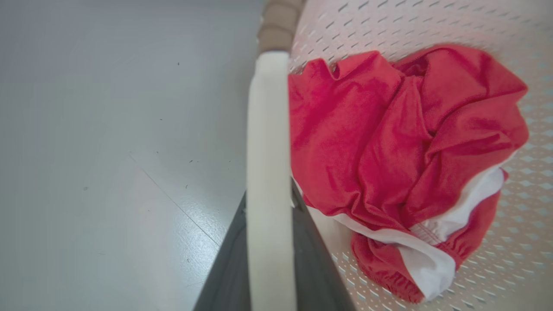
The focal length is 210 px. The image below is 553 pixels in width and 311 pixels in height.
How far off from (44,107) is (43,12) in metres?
0.08

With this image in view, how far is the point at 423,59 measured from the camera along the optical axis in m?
0.17

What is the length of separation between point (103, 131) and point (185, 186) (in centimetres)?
8.6

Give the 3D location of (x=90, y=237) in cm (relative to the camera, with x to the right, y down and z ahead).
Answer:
(-16.7, 8.0, 18.5)

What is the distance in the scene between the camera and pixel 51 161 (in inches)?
6.94

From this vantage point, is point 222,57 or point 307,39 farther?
point 222,57

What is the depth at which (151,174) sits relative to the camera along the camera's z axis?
7.59 inches

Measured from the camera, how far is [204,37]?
0.19m

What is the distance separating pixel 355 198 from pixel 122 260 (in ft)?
0.72

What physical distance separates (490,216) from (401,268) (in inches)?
3.02

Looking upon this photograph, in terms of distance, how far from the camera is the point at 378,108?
0.18 m

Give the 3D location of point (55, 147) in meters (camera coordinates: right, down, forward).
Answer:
(-0.190, -0.002, 0.176)

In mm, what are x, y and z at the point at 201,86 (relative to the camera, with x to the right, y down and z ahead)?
(-67, -58, 194)

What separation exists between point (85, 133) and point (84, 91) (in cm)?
3.6

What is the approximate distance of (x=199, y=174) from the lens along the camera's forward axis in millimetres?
200

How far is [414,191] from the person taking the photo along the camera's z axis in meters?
0.16

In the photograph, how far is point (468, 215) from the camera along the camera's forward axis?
14.3 centimetres

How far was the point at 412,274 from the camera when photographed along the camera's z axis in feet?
0.44

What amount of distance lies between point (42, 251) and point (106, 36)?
7.94 inches

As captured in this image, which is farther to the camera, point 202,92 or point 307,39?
point 202,92
